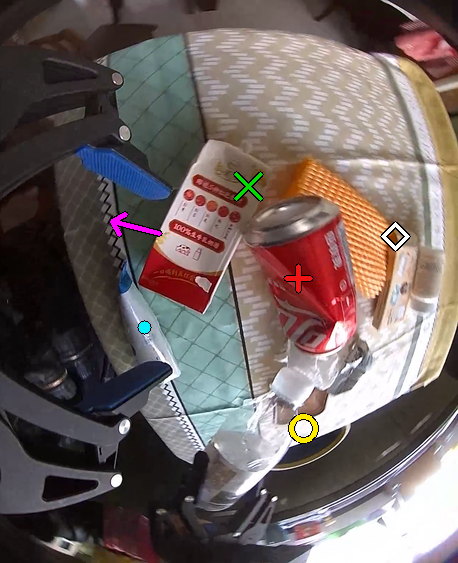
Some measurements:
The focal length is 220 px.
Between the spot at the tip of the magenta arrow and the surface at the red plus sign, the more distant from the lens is the spot at the tip of the magenta arrow.
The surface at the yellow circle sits 26 cm from the camera.
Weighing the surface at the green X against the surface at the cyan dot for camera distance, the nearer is the surface at the green X.
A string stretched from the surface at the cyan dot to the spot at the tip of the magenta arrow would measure 9 cm.
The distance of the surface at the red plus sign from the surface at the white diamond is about 16 cm.
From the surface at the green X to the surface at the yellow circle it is 33 cm.
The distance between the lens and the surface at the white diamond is 17 cm.
